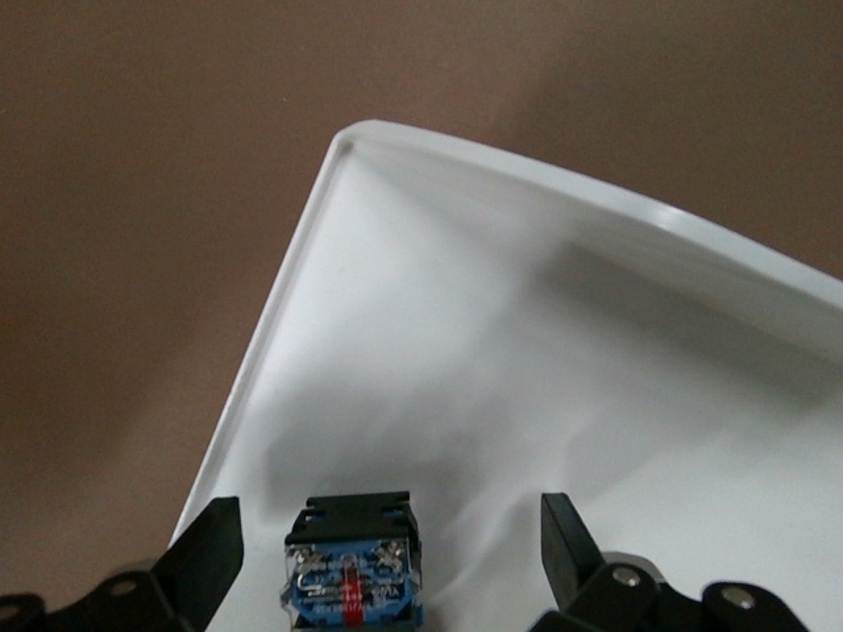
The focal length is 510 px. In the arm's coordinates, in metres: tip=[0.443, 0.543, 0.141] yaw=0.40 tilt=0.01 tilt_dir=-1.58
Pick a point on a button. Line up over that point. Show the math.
Button: pixel (352, 574)
Spot straight below the gripper: (397, 446)
Gap right in the picture: about -0.014 m
Gap up in the picture: about -0.026 m
Picture right, in the arm's axes = (cos(yaw), sin(yaw)) = (cos(0.40), sin(0.40)) = (0.921, 0.389)
Picture up, in the arm's axes = (-sin(yaw), cos(yaw)) = (-0.389, 0.921)
Move = gap right * picture right + gap up * picture up = -0.014 * (0.921, 0.389) + (-0.026) * (-0.389, 0.921) = (-0.003, -0.029) m
Goal = tip + move = (0.443, 0.543) + (-0.003, -0.029) = (0.440, 0.514) m
Distance to move = sqrt((-0.003)^2 + (-0.029)^2) = 0.029 m
Lined up before moving (within 0.02 m)? 0.029 >= 0.02, so no
